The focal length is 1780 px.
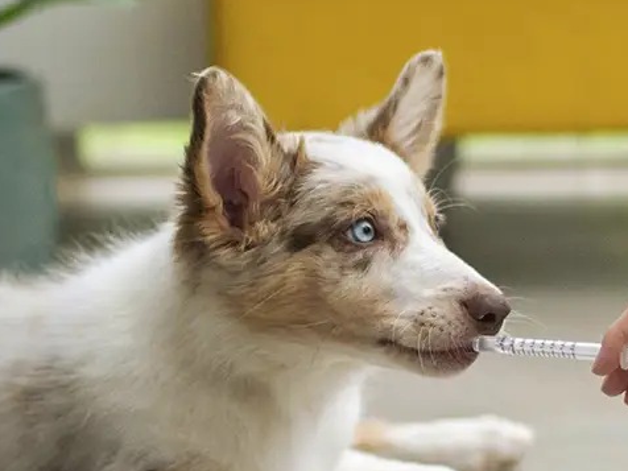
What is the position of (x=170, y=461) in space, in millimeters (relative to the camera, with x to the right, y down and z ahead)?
(-162, 256, 2010)

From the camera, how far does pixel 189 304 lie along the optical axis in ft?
6.70

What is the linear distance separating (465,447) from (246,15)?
118cm

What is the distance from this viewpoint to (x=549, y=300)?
3525mm

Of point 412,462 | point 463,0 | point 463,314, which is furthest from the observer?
point 463,0

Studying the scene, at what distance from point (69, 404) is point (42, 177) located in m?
1.21

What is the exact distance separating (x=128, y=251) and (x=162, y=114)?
1599 millimetres

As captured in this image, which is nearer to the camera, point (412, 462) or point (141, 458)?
point (141, 458)

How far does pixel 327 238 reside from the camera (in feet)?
6.39

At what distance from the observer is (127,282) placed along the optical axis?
218cm

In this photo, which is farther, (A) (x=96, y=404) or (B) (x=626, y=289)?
(B) (x=626, y=289)

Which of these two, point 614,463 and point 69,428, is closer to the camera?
point 69,428

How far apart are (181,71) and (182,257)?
6.12 ft

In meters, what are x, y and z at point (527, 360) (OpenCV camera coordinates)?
(0.38, 0.22, 3.16)

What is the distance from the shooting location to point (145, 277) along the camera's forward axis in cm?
215

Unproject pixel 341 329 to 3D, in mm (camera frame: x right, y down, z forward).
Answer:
(29, 102, 1937)

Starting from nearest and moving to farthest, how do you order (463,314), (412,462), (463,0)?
1. (463,314)
2. (412,462)
3. (463,0)

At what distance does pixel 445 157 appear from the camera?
406 cm

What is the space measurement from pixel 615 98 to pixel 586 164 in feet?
5.15

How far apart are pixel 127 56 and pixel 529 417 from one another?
4.73ft

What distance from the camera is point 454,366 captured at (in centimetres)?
190

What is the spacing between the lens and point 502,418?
2.74 m

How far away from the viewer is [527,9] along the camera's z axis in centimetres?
340
